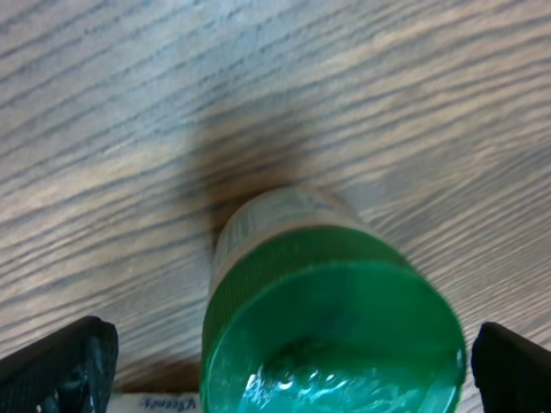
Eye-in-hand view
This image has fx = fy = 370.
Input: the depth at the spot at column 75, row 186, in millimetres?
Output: 152 mm, roughly.
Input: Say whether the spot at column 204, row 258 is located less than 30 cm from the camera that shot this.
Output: yep
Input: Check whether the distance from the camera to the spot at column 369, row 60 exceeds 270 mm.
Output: nope
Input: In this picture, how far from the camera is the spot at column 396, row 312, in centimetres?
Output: Estimated at 8.4 cm.
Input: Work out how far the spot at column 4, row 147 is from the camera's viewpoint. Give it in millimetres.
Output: About 146 mm.
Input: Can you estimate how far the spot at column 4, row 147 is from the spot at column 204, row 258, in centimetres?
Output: Roughly 8.8 cm in a straight line.
